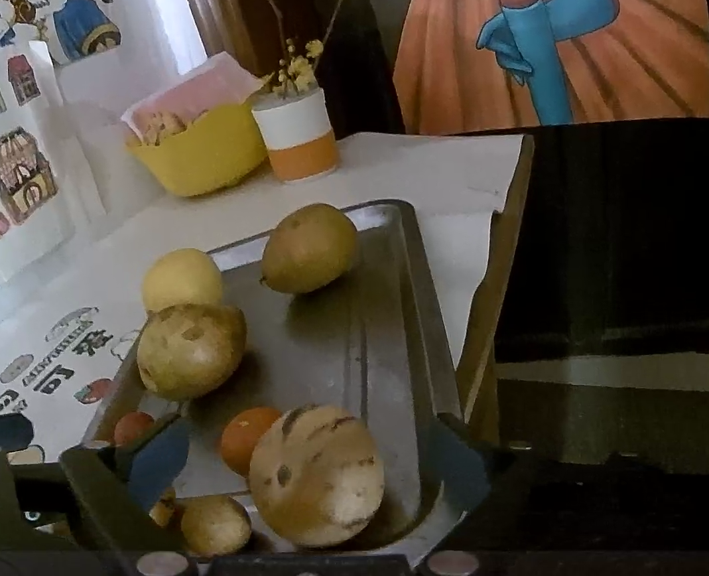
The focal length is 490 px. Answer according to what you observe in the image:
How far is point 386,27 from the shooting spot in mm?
760

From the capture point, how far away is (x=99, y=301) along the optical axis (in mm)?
424

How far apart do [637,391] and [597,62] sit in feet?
2.147

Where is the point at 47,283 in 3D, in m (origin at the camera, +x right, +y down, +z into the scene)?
(-0.359, -0.008, 0.504)

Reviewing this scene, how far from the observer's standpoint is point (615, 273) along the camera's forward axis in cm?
91.0

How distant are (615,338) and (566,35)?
0.636 metres

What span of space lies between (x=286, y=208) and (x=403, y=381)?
0.302m

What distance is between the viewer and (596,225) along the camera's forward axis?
2.843ft

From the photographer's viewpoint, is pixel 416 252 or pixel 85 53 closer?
pixel 416 252

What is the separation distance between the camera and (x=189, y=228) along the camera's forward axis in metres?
0.517

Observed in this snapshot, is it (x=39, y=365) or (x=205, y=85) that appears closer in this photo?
(x=39, y=365)

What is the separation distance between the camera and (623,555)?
0.053 m

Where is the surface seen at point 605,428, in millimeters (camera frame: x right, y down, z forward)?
(504, 271, 870)

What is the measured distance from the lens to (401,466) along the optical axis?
184 mm

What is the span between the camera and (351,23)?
2.526 feet

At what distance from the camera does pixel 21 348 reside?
0.385 meters

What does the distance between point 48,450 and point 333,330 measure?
0.195m

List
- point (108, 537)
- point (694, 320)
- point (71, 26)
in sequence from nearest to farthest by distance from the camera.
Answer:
point (108, 537) → point (71, 26) → point (694, 320)

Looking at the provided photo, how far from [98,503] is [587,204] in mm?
937

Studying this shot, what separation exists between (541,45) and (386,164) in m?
0.429

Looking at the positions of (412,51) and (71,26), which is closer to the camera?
(71,26)

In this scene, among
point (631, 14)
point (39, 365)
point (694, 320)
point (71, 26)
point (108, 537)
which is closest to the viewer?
point (108, 537)

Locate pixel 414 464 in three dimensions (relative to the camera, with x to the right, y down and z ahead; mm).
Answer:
(24, 68, 183)
